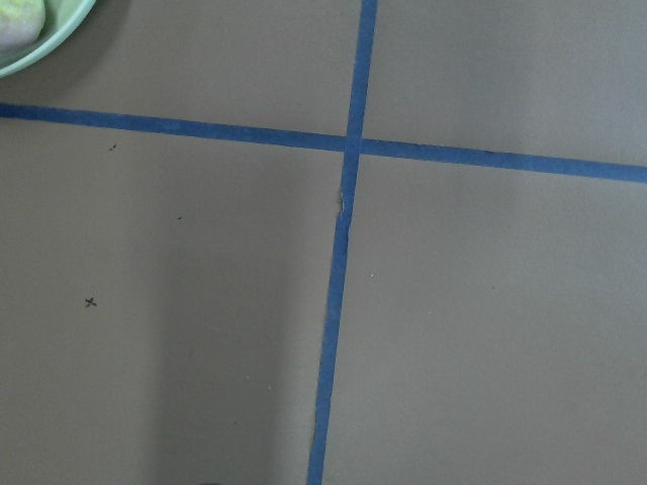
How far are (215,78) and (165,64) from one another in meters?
0.04

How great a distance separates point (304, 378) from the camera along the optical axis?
0.32 metres

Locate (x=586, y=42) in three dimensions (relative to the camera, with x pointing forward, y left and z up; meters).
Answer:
(0.297, -0.167, 0.126)

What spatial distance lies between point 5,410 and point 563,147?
42.0 centimetres

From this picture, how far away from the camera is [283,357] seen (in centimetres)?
31.6

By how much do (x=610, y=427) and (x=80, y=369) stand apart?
1.184ft

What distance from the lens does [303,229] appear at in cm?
31.1

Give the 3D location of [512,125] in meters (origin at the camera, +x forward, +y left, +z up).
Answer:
(0.302, -0.121, 0.074)

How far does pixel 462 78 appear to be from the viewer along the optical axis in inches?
11.87

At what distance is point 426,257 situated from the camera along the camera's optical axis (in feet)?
1.01

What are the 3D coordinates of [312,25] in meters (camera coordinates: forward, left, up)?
(0.304, 0.008, 0.140)

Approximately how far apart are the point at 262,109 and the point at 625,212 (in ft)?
0.80

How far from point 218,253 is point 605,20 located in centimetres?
29.1

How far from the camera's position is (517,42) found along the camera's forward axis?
11.76 inches

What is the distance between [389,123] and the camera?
30.5 cm

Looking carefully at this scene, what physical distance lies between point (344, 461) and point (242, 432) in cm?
7.2

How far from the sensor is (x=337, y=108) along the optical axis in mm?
306

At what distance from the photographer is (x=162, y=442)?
32.3 centimetres
